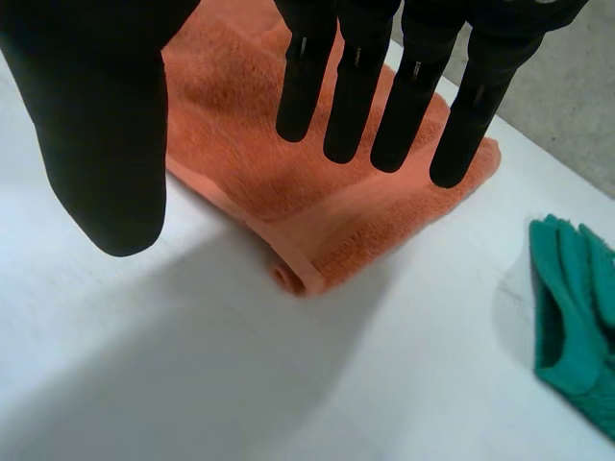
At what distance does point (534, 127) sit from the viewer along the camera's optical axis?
533mm

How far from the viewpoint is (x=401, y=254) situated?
239 millimetres

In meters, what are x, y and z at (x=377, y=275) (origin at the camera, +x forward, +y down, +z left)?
(0.222, 0.028, -0.043)

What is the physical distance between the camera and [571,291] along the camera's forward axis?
25.0 cm

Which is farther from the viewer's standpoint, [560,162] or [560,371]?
[560,162]

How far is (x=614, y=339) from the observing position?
0.230 meters

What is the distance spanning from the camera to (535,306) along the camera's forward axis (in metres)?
0.249

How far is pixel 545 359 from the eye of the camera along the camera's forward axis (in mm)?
223

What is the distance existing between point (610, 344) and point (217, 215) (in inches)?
9.68

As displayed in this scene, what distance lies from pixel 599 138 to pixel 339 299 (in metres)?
0.503

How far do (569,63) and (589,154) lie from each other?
12.4 cm

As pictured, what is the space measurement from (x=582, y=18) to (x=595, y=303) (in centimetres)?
39.8

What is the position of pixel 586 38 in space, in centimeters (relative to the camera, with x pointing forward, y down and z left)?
(46.4, -23.3, -34.9)

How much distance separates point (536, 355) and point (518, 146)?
0.348 m

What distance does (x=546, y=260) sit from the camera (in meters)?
0.273

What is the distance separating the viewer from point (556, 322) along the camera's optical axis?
244 mm

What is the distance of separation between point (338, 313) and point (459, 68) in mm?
500

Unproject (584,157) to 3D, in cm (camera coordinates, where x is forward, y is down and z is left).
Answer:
(51.6, -9.7, -38.6)

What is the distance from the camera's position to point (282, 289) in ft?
0.633

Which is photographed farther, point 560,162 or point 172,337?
point 560,162
